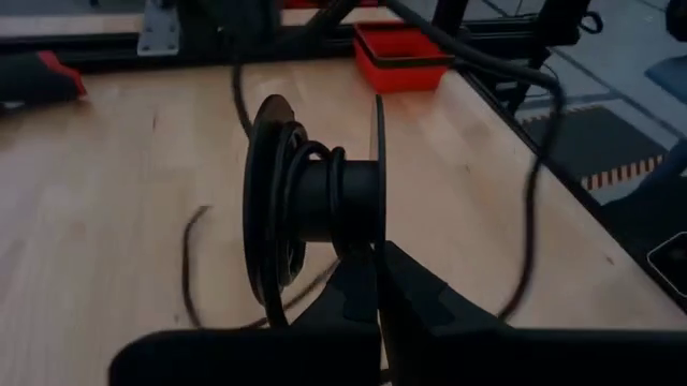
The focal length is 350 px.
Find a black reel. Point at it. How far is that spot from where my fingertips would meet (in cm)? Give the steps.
Where the fingertips would meet: at (378, 256), depth ≈ 11.0 cm
Black reel: at (313, 198), depth ≈ 11.2 cm
Ahead = object depth - fingertip depth = 11.2 - 11.0 = 0.2 cm
Right of the fingertips ≈ -2.0 cm
Down from the fingertips ≈ -1.8 cm
Total distance = √(ahead² + right² + down²) = √(0.2² + (-2.0)² + (-1.8)²) = 2.7 cm
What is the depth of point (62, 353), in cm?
22.5
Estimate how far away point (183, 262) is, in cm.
27.7
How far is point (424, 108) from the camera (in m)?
0.454
